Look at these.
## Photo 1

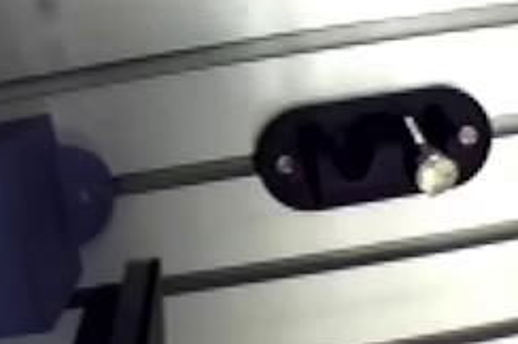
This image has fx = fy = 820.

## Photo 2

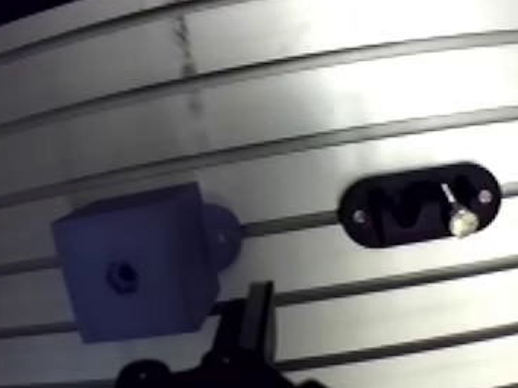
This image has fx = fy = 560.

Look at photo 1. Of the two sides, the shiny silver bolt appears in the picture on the right.
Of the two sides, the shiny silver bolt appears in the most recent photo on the right.
